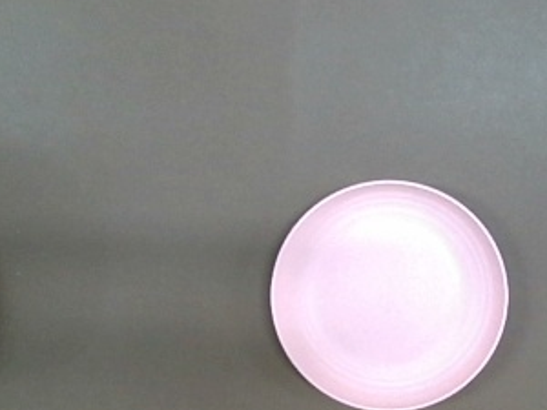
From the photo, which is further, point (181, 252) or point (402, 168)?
point (181, 252)

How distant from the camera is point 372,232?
0.58 m

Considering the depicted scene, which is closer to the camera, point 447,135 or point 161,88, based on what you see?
point 447,135

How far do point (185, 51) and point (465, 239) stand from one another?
277mm

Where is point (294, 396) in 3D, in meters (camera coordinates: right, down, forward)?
(0.018, 0.169, 0.615)

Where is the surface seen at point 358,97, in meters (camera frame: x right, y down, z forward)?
(0.070, -0.088, 0.585)

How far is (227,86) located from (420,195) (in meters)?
0.18

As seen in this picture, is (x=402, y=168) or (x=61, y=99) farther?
(x=61, y=99)

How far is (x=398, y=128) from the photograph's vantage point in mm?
581

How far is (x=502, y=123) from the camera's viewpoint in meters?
0.57

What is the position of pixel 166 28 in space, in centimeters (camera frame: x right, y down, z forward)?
(-8.4, -14.3, 60.8)

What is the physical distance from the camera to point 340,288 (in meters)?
0.59

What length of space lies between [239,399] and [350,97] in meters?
0.28

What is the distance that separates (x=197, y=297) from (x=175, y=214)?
7.4cm

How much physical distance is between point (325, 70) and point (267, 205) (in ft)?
0.40

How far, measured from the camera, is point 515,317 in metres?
0.58

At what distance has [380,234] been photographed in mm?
584

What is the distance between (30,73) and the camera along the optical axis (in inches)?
24.83

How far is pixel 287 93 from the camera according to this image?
595 millimetres

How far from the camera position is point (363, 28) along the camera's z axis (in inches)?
22.82

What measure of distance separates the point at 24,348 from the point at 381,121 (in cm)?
37.2
